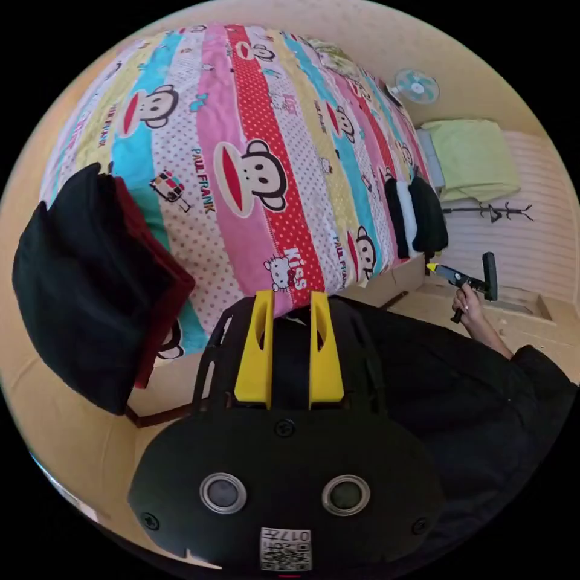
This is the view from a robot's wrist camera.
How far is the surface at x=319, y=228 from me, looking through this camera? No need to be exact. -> 42 cm
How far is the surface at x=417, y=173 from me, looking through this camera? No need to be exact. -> 71 cm
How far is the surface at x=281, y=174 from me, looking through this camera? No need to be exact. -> 35 cm
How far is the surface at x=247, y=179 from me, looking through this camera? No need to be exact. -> 31 cm
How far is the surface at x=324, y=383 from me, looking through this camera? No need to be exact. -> 7 cm
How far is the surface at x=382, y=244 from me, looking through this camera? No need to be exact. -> 57 cm
